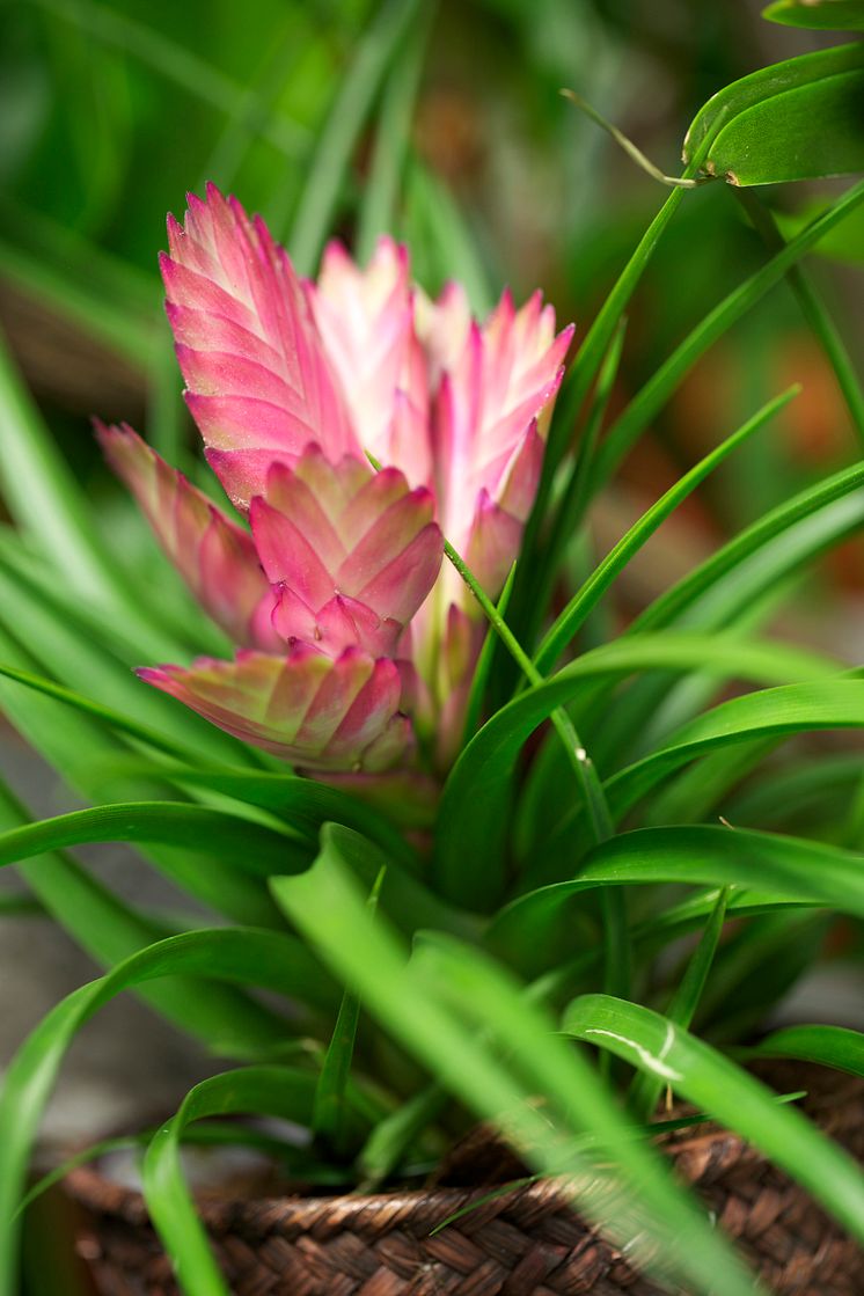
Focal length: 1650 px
In the comparison between the surface at (21, 598) and the surface at (269, 304), the closer to the camera is the surface at (269, 304).
From where the picture was taken, the flower spike located at (249, 345) is about 46.0cm away.
Along the camera's viewing axis, the surface at (844, 14) is 45.4cm out.
Along the camera's viewing axis, the surface at (317, 579) is 46.5cm out.
